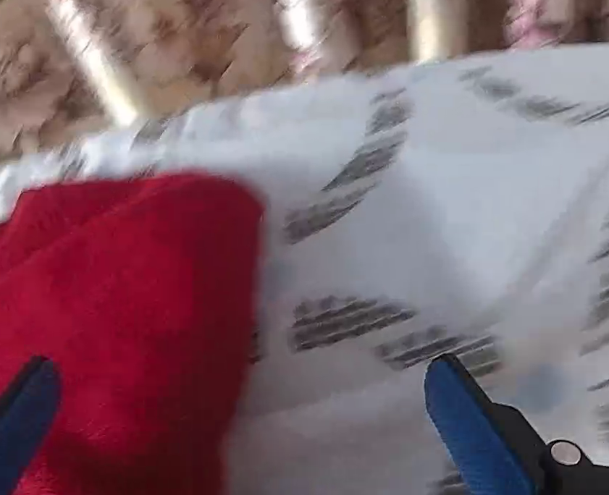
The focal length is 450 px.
**Q: distance between the spot at pixel column 348, row 38 and the white cloth near column 528, row 206?**
10.0 inches

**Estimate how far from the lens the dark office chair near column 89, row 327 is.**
Not found

